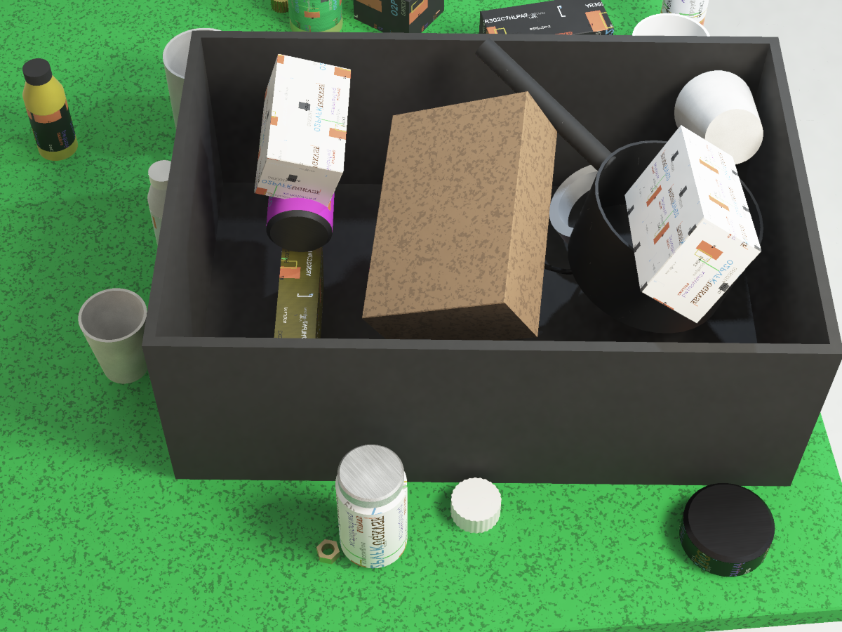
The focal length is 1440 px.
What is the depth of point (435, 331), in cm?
133.4
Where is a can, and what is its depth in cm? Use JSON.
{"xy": [726, 529], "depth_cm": 133.2}
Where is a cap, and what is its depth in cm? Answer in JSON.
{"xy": [476, 505], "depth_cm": 136.0}
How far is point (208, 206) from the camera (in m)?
1.53
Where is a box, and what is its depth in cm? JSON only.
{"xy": [303, 130], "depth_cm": 138.5}
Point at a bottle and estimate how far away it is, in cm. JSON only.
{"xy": [48, 112], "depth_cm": 160.0}
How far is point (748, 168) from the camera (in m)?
1.55
